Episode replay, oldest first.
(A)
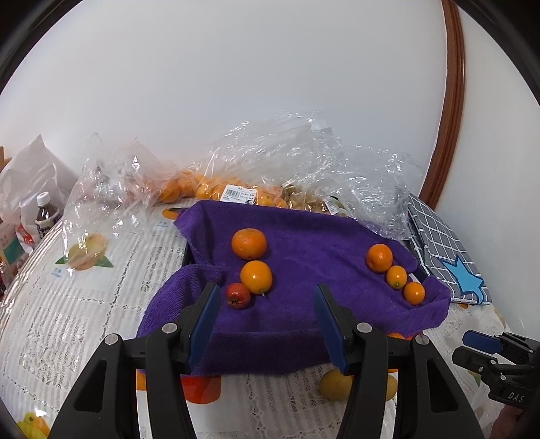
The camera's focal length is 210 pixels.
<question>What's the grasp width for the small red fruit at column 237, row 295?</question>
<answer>0.023 m</answer>
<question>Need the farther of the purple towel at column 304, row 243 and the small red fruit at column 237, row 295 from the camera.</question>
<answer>The purple towel</answer>
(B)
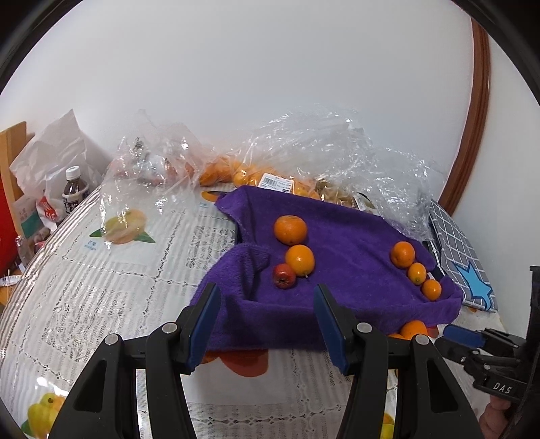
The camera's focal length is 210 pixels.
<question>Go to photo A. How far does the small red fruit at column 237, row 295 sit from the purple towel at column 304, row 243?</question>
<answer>0.158 m</answer>
